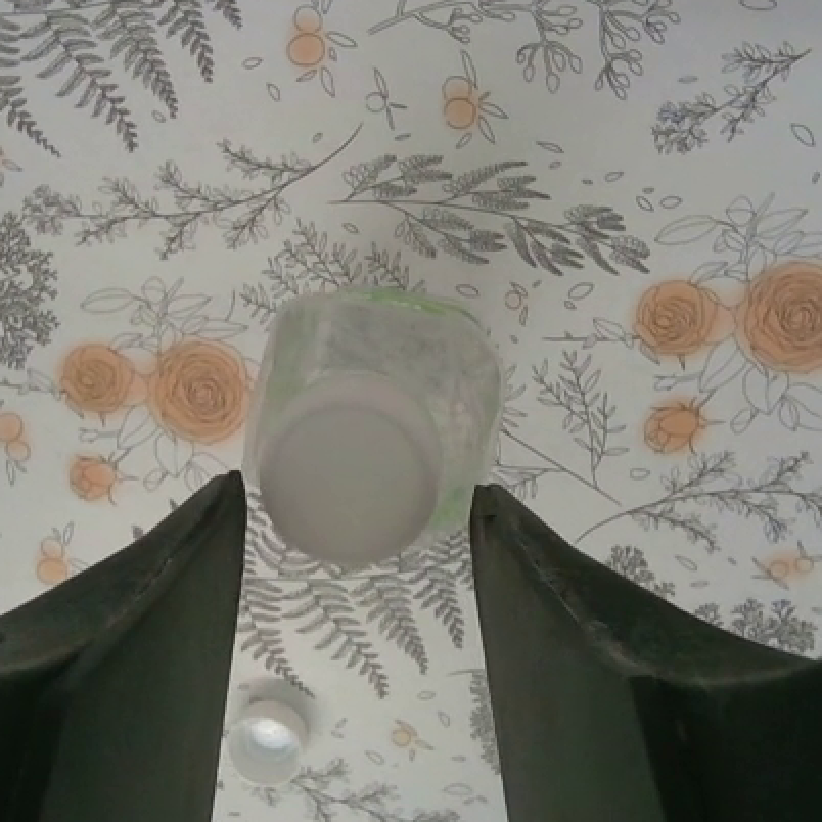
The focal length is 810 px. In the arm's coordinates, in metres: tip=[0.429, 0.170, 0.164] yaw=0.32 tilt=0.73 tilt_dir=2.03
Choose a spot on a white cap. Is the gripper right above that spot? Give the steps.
White cap: at (352, 485)
Spot straight below the gripper: (358, 498)
Error right in the picture ≈ 0.000 m
Error up in the picture ≈ 0.003 m
Picture right, in the arm's axes = (cos(yaw), sin(yaw)) = (cos(0.32), sin(0.32)) = (0.949, 0.315)
Picture up, in the arm's axes = (-sin(yaw), cos(yaw)) = (-0.315, 0.949)
Move = error right · picture right + error up · picture up = 0.000 · (0.949, 0.315) + 0.003 · (-0.315, 0.949) = (-0.001, 0.003) m
New position = tip + move = (0.429, 0.170) + (-0.001, 0.003) = (0.428, 0.173) m
Length of the move = √((-0.001)² + 0.003²) = 0.003 m
Lined up (within 0.02 m)? 0.003 < 0.02, so yes
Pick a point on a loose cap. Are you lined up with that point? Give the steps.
Loose cap: at (266, 737)
Spot straight below the gripper: (358, 498)
Error right in the picture ≈ -0.058 m
Error up in the picture ≈ -0.146 m
Picture right, in the arm's axes = (cos(yaw), sin(yaw)) = (cos(0.32), sin(0.32)) = (0.949, 0.315)
Picture up, in the arm's axes = (-sin(yaw), cos(yaw)) = (-0.315, 0.949)
Move = error right · picture right + error up · picture up = -0.058 · (0.949, 0.315) + (-0.146) · (-0.315, 0.949) = (-0.009, -0.157) m
New position = tip + move = (0.429, 0.170) + (-0.009, -0.157) = (0.420, 0.013) m
Length of the move = √((-0.009)² + (-0.157)²) = 0.157 m
Lined up (within 0.02 m)? 0.157 ≥ 0.02, so no
